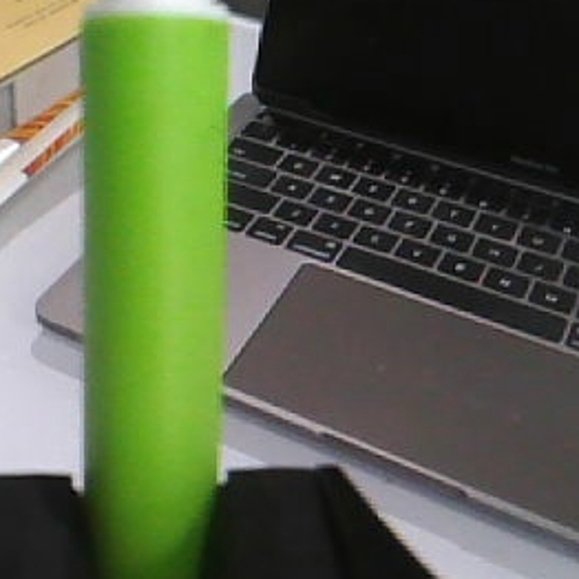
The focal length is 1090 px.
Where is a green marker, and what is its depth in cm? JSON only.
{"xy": [155, 25], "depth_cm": 9.4}
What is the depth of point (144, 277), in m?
0.099
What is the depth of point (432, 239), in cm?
47.9
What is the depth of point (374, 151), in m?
0.534
